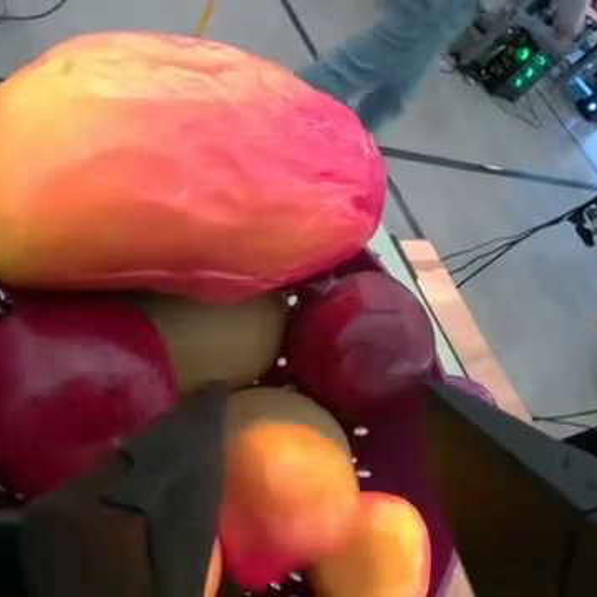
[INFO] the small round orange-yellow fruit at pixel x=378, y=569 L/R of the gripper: right
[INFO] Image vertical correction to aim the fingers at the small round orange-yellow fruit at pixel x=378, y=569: down
